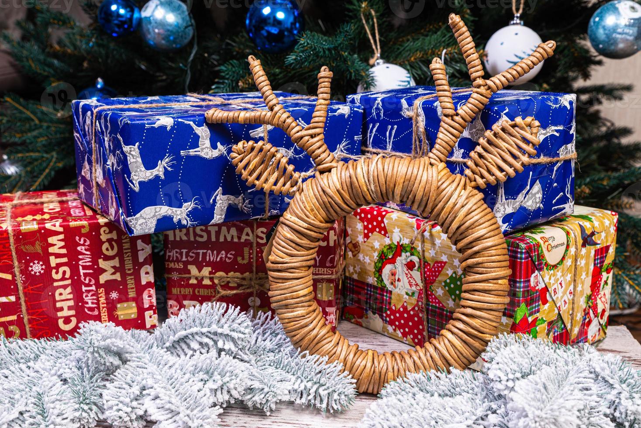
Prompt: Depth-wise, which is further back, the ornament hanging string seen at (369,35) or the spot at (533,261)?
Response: ornament hanging string seen at (369,35)

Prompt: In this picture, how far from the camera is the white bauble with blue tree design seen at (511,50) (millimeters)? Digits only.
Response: 1049

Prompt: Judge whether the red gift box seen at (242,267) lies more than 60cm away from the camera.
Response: Yes.

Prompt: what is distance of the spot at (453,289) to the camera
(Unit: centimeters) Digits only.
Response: 92.4

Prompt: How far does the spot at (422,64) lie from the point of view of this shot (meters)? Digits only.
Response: 1.136

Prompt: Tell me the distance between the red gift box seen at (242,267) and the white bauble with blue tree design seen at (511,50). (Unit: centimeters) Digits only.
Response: 43.2

